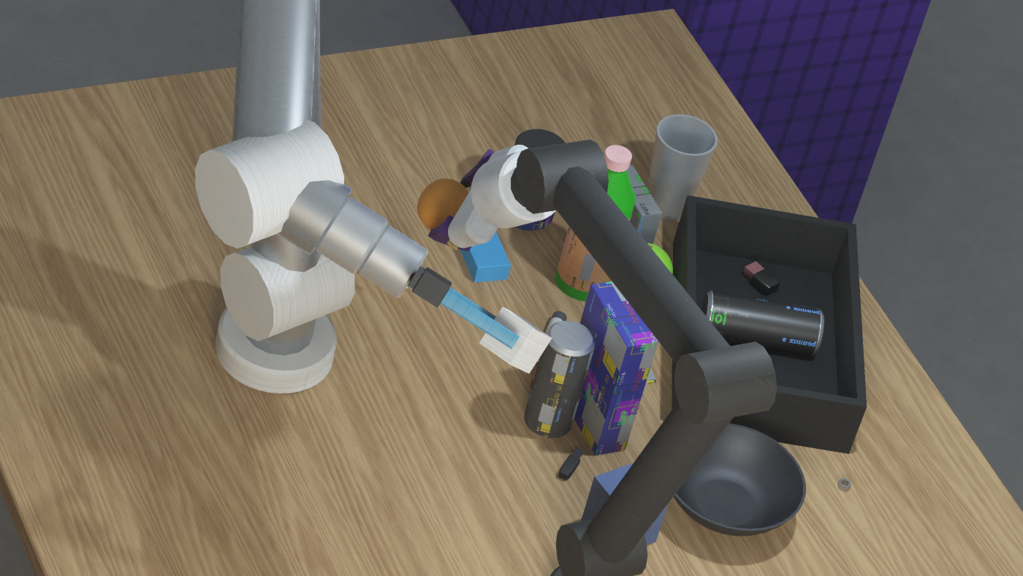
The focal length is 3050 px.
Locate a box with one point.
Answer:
(613, 369)

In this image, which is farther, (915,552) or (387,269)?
(915,552)

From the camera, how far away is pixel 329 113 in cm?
361.1

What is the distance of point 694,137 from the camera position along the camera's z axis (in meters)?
3.563

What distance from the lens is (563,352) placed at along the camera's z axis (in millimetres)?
3197

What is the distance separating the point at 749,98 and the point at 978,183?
614 millimetres

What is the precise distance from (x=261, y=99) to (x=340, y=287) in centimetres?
35.9

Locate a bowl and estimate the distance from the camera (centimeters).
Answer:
[743,484], 328.4 centimeters

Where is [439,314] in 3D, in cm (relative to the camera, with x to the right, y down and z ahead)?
(-8.0, 3.0, 339.5)

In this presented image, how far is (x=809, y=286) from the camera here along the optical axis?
3.542 metres

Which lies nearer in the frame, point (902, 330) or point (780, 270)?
point (780, 270)

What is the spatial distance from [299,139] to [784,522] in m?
0.691

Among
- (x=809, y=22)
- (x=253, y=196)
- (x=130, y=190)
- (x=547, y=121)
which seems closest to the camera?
(x=253, y=196)

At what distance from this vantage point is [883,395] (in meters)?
3.436

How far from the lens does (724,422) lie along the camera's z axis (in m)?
2.777

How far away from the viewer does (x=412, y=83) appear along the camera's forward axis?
368.0 centimetres

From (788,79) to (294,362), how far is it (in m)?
1.247

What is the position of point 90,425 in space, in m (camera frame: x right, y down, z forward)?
(-0.438, 0.143, 3.176)

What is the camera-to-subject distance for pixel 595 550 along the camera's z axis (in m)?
3.011
